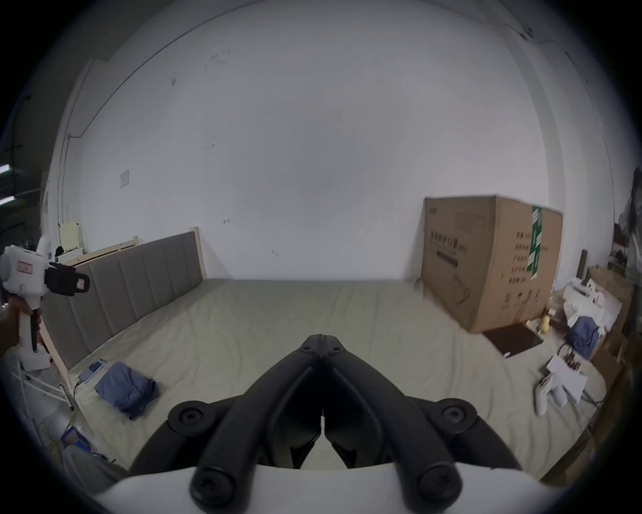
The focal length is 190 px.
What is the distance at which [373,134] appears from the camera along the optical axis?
0.929 meters

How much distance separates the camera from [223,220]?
115.8 cm

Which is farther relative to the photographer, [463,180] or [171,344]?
[463,180]

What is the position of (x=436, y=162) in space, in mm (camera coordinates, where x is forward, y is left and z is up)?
(923, -701, 577)

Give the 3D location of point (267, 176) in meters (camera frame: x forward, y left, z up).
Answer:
(1.060, 0.322, 0.490)

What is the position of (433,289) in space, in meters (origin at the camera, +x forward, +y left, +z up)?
(0.906, -0.611, -0.175)

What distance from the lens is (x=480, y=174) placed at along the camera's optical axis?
34.88 inches

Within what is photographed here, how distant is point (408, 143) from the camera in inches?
36.08

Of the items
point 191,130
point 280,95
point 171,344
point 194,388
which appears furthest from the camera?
point 191,130

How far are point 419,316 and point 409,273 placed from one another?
1.546ft

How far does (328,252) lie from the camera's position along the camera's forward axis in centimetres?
114.3

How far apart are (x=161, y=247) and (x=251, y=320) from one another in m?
0.706

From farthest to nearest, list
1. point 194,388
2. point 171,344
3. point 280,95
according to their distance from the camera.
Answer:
point 280,95
point 171,344
point 194,388

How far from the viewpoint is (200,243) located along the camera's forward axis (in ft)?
3.996

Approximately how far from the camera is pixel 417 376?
1.356ft

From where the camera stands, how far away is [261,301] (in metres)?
0.903

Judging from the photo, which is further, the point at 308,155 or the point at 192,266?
the point at 192,266

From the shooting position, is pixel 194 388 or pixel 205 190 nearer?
pixel 194 388

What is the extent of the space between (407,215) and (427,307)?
552 millimetres

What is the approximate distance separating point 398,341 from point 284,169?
104.8 cm

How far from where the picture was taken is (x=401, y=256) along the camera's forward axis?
3.628 ft

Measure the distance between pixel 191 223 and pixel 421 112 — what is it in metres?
1.733

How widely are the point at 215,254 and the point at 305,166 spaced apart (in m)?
0.857
